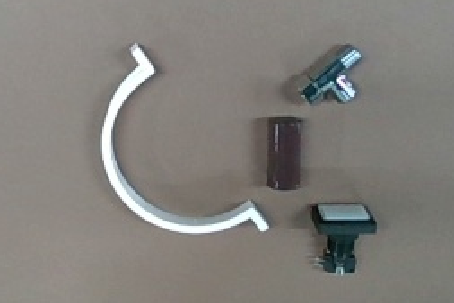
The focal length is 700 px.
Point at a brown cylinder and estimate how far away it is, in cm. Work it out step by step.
Location: (284, 160)
Opposite edges: (285, 117), (285, 189)
Size in pixels = 189 - 117 = 72 px
Physical size ≈ 6.3 cm
Depth = focal length × physical size / size in pixels = 700 × 6.3 / 72 = 61.2 cm
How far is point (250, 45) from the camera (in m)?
0.605
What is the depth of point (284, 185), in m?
0.604
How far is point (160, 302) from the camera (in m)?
0.661
